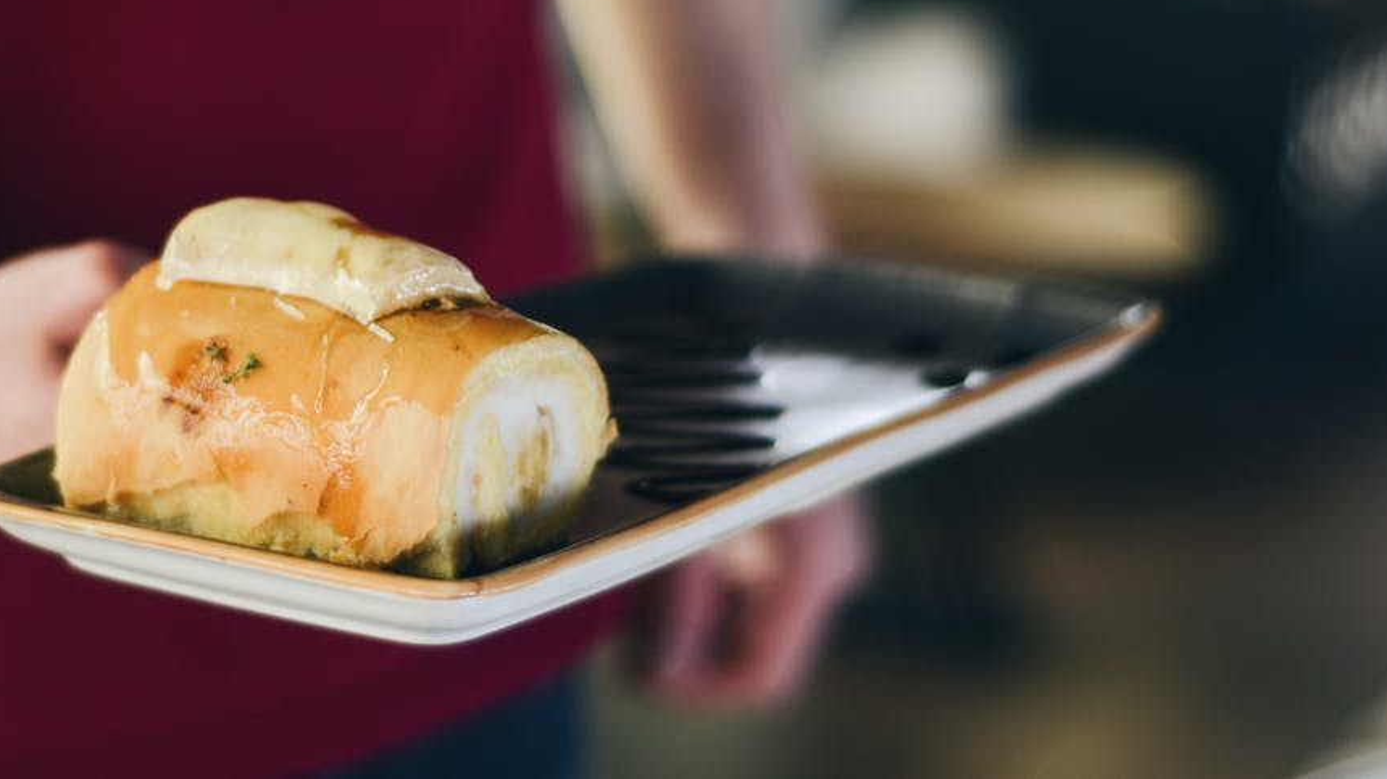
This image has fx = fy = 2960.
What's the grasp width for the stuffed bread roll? Looks like 7.1cm.
